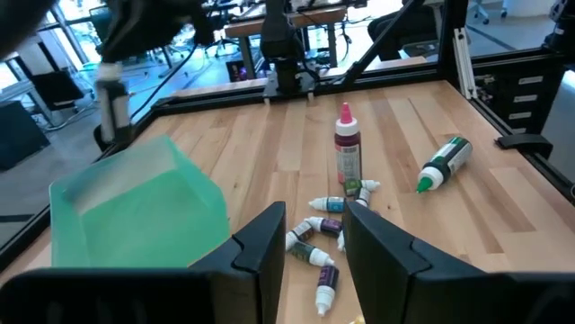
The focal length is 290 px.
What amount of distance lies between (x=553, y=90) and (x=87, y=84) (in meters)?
4.65

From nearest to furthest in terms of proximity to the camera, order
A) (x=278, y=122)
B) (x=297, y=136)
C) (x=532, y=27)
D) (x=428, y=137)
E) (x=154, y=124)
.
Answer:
(x=428, y=137) → (x=297, y=136) → (x=278, y=122) → (x=154, y=124) → (x=532, y=27)

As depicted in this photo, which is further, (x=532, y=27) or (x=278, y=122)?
(x=532, y=27)

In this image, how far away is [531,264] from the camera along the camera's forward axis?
278 mm

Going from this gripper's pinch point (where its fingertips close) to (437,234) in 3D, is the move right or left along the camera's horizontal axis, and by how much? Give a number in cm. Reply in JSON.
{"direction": "right", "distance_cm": 15.5}

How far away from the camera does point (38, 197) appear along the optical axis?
2.13 metres

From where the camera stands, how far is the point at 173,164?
530 mm

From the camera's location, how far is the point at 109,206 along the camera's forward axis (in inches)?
18.69

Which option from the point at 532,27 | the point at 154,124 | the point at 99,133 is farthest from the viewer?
the point at 532,27

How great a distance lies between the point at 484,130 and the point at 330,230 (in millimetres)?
328

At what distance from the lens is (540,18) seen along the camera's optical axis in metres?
3.40

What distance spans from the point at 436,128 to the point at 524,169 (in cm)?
15.0

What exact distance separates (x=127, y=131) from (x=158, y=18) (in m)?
0.14

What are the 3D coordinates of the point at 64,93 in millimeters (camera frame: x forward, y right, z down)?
(3451, -2701, -857)

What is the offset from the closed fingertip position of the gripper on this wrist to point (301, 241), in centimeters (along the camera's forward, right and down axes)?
(23.0, 0.4, 7.0)

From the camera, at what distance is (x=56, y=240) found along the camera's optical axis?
33.1 cm

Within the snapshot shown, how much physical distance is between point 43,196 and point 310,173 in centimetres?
250.1

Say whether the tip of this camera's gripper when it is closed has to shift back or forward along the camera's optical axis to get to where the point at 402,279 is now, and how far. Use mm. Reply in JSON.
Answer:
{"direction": "back", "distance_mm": 48}

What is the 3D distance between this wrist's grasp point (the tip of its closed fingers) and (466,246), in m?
0.27

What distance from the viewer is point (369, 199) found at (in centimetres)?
38.7

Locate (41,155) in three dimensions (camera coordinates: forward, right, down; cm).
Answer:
(274.8, -236.5, -9.0)

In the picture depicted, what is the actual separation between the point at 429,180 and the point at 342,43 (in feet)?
9.63

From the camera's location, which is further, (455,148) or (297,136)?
(297,136)

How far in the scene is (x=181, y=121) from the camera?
0.71 metres

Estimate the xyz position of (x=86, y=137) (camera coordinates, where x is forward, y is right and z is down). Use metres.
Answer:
(2.910, -2.046, -0.277)

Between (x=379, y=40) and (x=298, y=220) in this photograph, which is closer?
(x=298, y=220)

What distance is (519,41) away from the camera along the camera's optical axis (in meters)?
2.92
